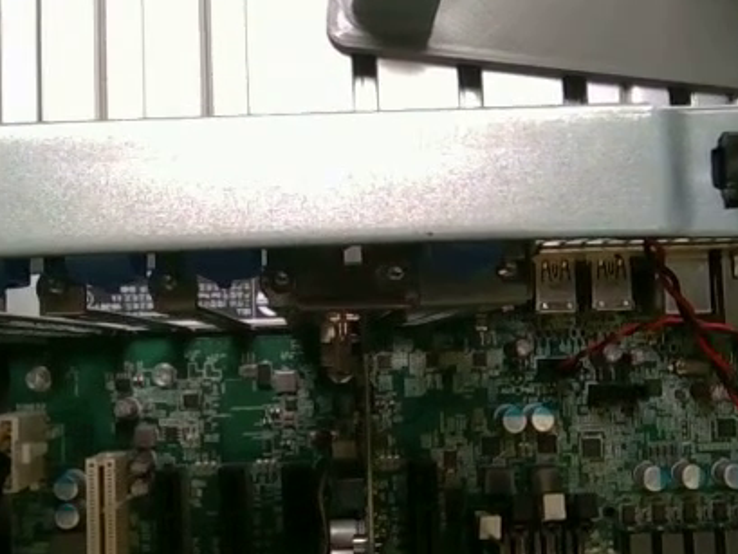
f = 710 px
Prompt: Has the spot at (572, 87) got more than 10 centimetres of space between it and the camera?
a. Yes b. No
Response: a

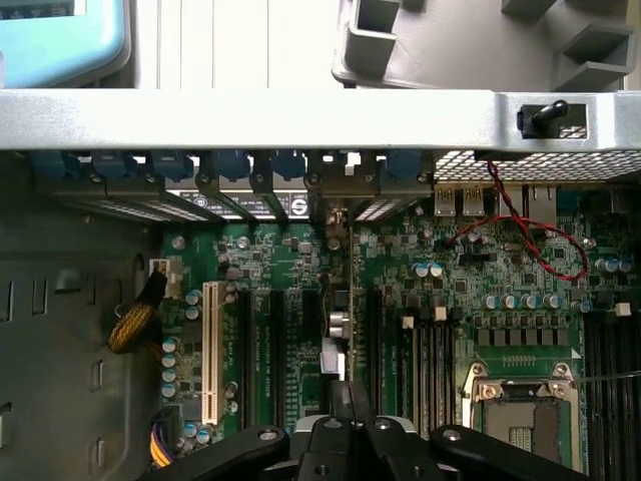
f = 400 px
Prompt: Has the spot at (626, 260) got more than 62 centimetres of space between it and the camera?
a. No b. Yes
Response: a

